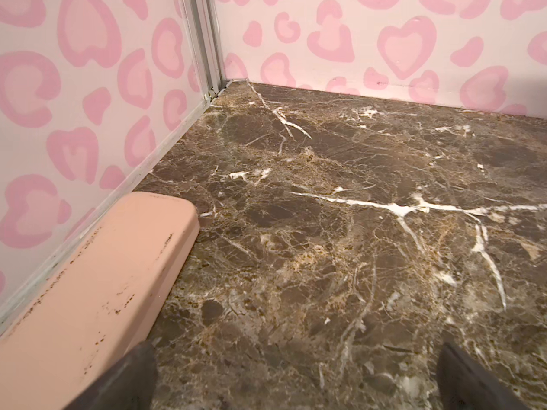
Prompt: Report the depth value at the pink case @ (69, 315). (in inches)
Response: ~7.3 inches

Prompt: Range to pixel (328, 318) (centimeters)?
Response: ~19.9 centimeters

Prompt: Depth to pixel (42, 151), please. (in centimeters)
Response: ~28.4 centimeters

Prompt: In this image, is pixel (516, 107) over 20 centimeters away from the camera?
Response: yes

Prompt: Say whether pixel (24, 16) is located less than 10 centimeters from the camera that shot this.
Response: no

